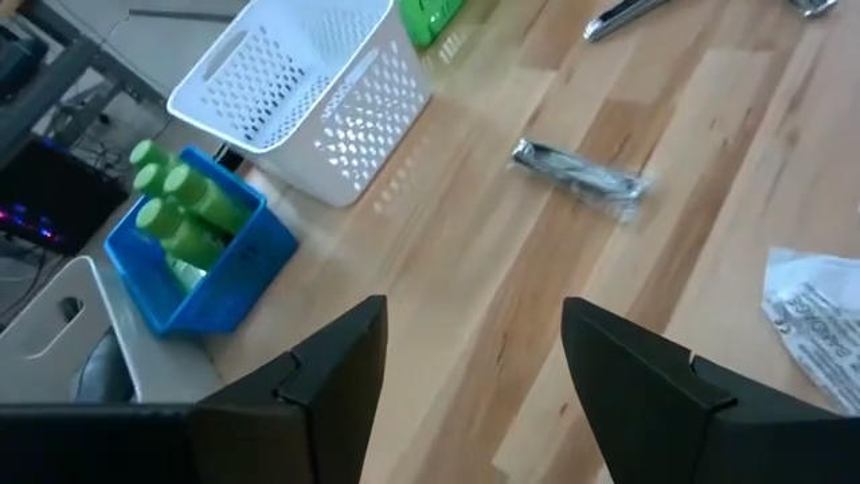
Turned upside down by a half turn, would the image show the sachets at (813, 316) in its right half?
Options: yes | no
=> no
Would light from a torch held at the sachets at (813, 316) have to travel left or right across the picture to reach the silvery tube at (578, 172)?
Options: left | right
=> left
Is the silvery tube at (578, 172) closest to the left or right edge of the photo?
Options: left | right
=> right
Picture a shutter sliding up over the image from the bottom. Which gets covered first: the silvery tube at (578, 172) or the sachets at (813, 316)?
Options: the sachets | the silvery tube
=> the sachets
